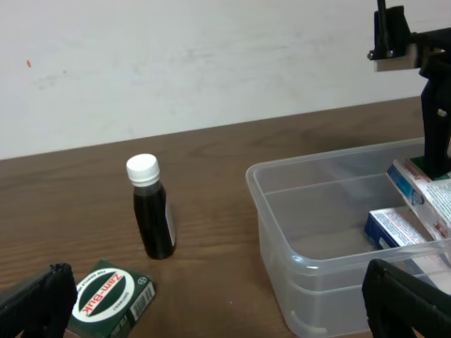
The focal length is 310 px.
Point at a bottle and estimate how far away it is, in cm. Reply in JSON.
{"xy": [151, 207], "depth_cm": 29.8}
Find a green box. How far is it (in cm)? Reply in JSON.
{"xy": [116, 291], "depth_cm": 26.9}
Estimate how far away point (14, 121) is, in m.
0.55
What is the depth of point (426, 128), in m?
0.25
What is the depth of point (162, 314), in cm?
27.5
